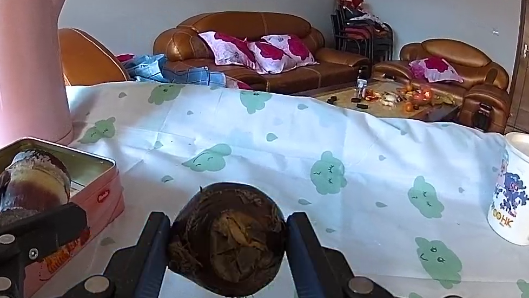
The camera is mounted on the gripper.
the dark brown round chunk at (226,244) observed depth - 10.5 centimetres
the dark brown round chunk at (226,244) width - 4.0 centimetres
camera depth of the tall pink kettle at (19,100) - 36.5 centimetres
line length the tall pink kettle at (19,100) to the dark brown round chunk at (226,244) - 38.0 centimetres
